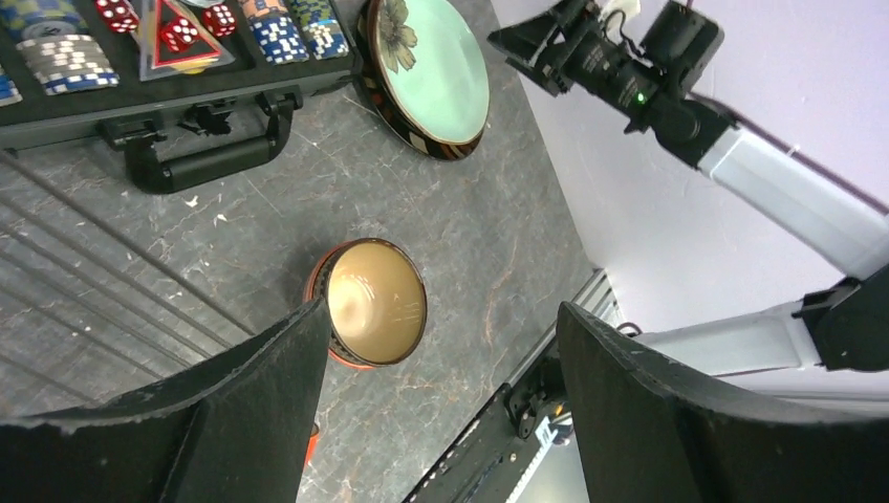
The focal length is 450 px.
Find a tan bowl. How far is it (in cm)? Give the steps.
Location: (365, 278)
Opposite edges: (341, 244), (397, 361)
Span in the image = sqrt((397 - 341)^2 + (361 - 244)^2) = 130 px
Real span ≈ 11.4 cm
Depth = focal length * real span / span in the image = 450 * 11.4 / 130 = 39.5 cm
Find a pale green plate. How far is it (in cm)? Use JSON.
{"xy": [424, 44], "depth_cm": 56.1}
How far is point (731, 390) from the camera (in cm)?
7.6
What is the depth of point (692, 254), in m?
0.784
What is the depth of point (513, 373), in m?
0.635
